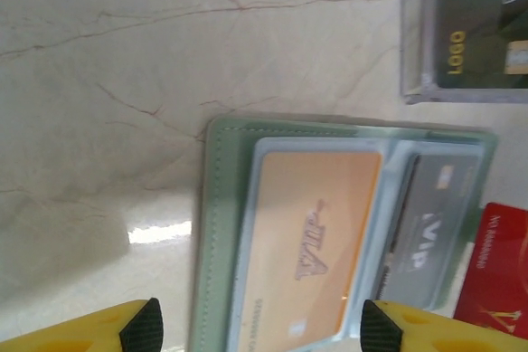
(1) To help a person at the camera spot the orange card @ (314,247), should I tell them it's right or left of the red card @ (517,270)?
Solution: left
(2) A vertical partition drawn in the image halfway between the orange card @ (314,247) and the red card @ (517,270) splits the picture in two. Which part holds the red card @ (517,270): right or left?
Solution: right
